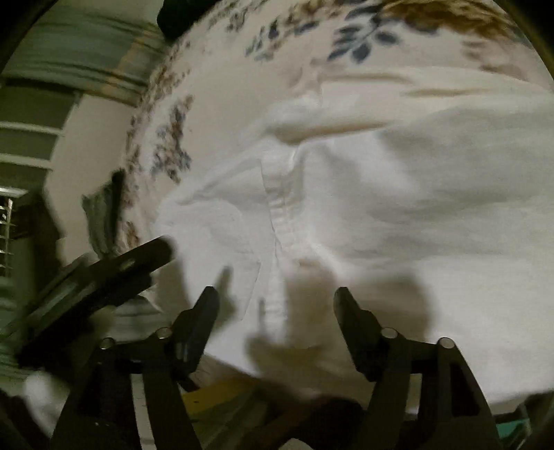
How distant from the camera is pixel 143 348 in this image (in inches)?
2.52

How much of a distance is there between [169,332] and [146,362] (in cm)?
1.8

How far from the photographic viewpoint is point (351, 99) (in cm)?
13.5

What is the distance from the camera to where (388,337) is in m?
0.069

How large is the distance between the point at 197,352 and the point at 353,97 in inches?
7.60

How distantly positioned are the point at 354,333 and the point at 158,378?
0.077 metres

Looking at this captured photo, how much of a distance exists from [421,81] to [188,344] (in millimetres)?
214

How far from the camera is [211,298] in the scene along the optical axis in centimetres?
10.1

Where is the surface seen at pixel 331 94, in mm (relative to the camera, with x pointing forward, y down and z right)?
(145, -120, 45)

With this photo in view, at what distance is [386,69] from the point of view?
11.4 centimetres

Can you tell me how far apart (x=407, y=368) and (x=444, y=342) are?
26mm

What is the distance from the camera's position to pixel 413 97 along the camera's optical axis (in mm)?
105

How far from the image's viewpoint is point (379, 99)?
121 mm

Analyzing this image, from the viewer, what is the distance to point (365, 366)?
65 mm

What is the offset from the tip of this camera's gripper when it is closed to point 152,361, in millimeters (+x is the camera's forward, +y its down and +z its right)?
(-73, 8, -46)

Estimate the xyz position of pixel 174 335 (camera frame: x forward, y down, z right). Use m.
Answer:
(0.072, 0.039, -0.042)

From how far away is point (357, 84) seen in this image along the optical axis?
13.2 centimetres

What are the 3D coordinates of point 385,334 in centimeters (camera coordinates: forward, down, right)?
(7.1, 3.9, 4.3)

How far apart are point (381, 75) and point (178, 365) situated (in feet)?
0.721
